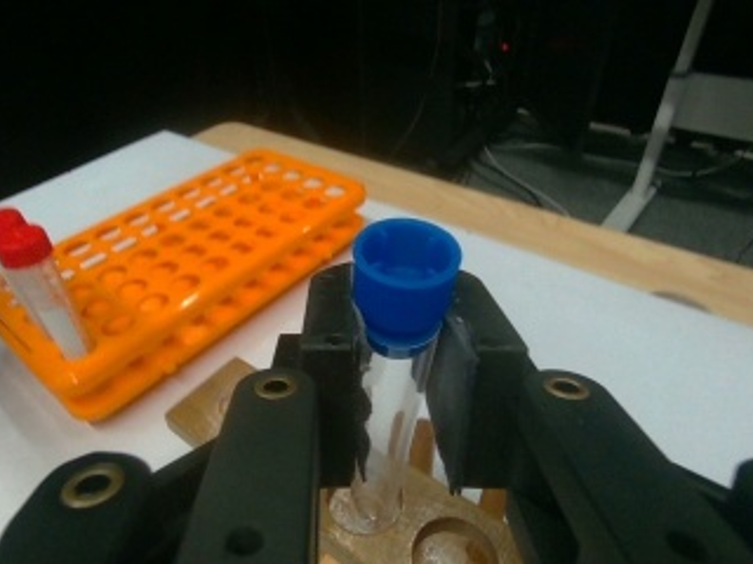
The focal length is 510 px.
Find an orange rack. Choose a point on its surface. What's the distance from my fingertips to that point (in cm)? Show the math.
Where the fingertips would meet: pixel (380, 311), depth ≈ 11.2 cm
Orange rack: pixel (177, 266), depth ≈ 31.4 cm
Ahead = object depth - fingertip depth = 31.4 - 11.2 = 20.2 cm
Right of the fingertips ≈ -10.9 cm
Down from the fingertips ≈ -1.5 cm
Straight-line distance = √(ahead² + right² + down²) = √(20.2² + (-10.9)² + (-1.5)²) = 23.0 cm
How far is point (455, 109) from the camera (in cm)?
163.1
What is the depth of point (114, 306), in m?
0.288
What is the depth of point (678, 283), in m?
0.375
